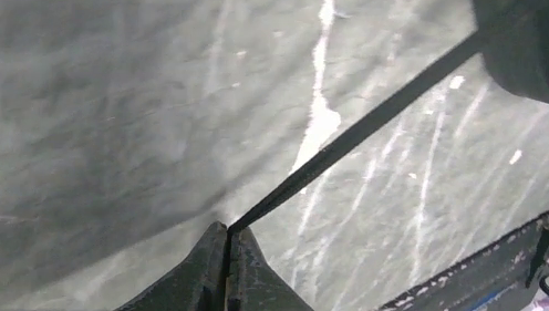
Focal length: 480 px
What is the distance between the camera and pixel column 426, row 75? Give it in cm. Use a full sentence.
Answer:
The distance from the camera to pixel column 426, row 75 is 20.0 centimeters.
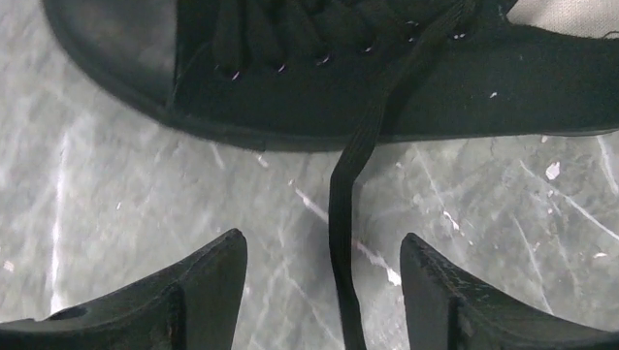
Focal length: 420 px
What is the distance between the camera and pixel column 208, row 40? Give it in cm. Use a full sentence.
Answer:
The distance from the camera to pixel column 208, row 40 is 14.7 centimeters.
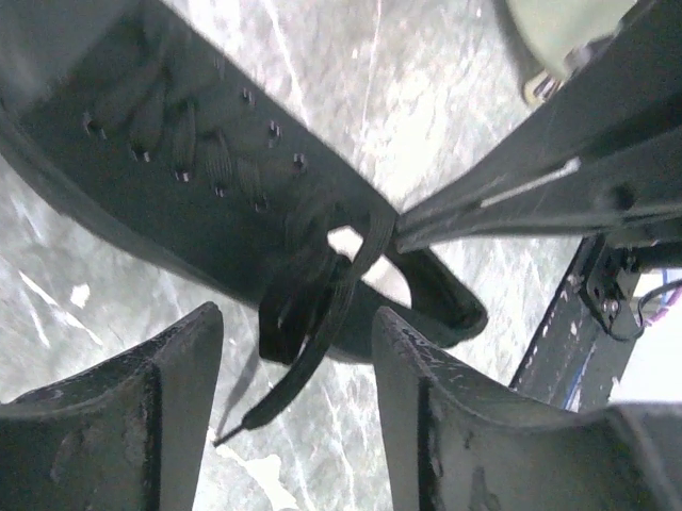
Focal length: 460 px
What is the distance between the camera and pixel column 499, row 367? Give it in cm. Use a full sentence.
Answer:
The distance from the camera to pixel column 499, row 367 is 34.1 centimeters.
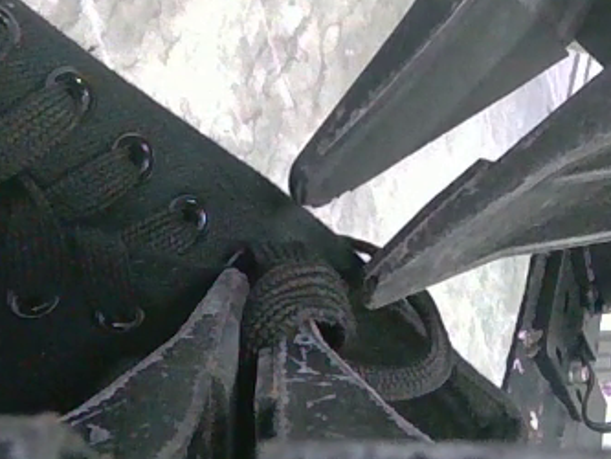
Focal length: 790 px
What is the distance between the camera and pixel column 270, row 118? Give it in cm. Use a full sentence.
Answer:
The distance from the camera to pixel column 270, row 118 is 26.0 centimeters.
